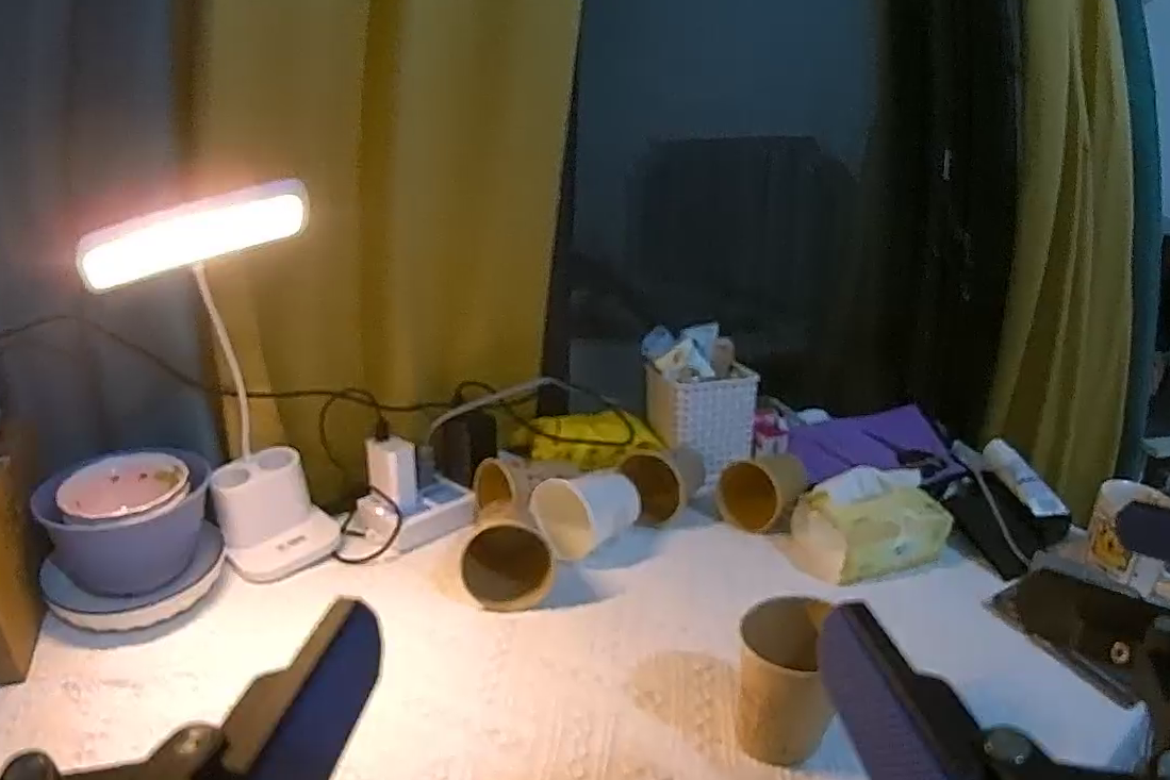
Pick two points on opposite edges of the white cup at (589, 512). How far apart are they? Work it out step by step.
Real size ≈ 6.0 cm
Edges: (569, 478), (606, 540)
Size in pixels = sqrt((606 - 569)^2 + (540 - 478)^2) = 72 px
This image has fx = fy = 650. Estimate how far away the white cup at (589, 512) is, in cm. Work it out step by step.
Depth = focal length * real size / size in pixels = 650 * 6.0 / 72 = 54.2 cm
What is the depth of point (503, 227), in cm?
56.6
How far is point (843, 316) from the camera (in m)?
1.155
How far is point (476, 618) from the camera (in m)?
0.463
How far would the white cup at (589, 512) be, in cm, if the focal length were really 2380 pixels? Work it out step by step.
Depth = focal length * real size / size in pixels = 2380 * 6.0 / 72 = 198.3 cm
